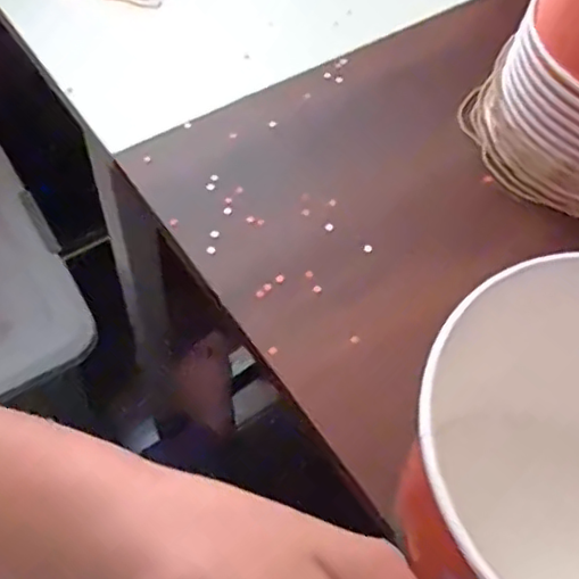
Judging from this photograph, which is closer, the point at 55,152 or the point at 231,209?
the point at 231,209

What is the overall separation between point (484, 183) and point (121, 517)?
1.230 ft

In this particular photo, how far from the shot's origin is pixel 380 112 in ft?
1.731

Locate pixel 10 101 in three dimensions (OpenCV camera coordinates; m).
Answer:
(-0.307, -0.207, 0.747)

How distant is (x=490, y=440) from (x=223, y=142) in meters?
0.277

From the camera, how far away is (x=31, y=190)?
0.819 m

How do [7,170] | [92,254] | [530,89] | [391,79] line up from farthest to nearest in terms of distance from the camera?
[92,254], [7,170], [391,79], [530,89]

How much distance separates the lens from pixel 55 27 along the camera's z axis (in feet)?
1.902

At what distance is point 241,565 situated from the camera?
0.183 metres

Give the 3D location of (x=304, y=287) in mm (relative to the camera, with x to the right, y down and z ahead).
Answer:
(9, -2, 433)

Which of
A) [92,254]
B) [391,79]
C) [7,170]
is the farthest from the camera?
[92,254]

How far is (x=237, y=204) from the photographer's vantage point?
46.4 cm

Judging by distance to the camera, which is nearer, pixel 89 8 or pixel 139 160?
pixel 139 160

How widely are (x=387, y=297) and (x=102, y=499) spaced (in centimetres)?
26.7

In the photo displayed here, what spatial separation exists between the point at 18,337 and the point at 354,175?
1.885ft

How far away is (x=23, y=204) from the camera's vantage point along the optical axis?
0.826m

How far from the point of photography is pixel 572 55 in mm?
420

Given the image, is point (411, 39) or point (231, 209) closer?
point (231, 209)

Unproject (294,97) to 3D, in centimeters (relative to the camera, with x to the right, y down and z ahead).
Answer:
(0.3, -14.7, 52.6)

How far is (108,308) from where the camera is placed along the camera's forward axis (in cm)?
91.1

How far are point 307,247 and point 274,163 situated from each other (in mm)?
76

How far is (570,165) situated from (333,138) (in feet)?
0.534

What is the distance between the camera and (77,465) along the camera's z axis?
0.705ft
